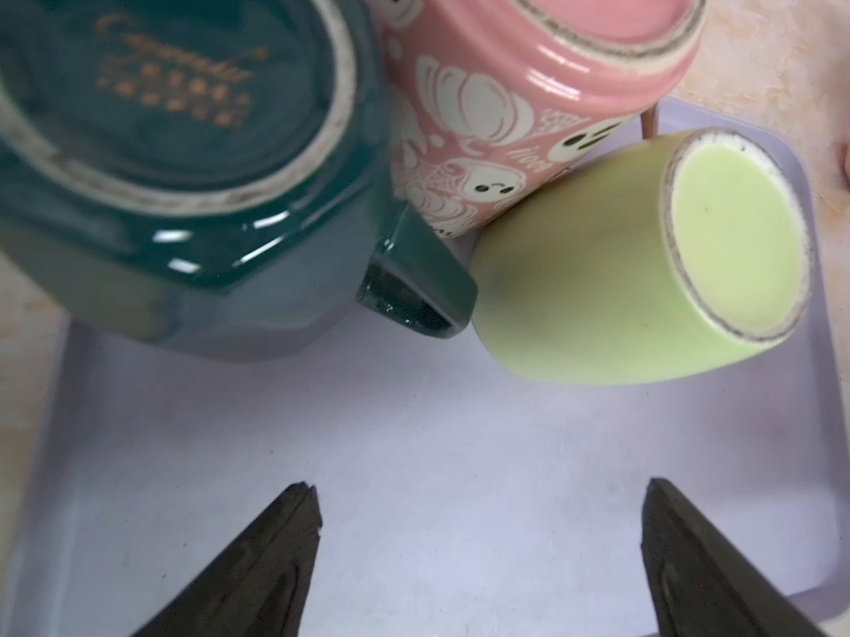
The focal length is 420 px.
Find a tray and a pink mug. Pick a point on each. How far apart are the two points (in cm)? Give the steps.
Tray: pixel (479, 475), depth ≈ 17.6 cm
Pink mug: pixel (537, 14), depth ≈ 8.2 cm
Gap in the image plane ≈ 12.8 cm
Depth gap = 17.6 - 8.2 = 9.4 cm
Straight-line distance = √(gap in the image plane² + depth gap²) = √(12.8² + 9.4²) = 15.9 cm
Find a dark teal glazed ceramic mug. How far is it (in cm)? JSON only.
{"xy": [158, 105], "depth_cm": 5.9}
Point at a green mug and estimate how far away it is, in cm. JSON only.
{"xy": [641, 275], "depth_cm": 11.1}
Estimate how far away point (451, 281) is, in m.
0.118
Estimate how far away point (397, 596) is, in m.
0.157
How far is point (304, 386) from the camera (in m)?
0.157
